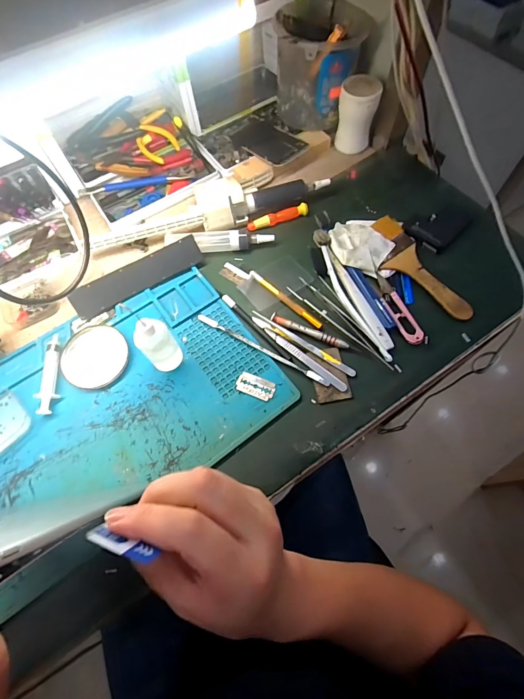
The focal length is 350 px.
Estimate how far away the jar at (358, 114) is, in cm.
51.3
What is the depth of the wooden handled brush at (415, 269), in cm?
43.1
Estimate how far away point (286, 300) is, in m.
0.425
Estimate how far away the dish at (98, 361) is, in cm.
40.5
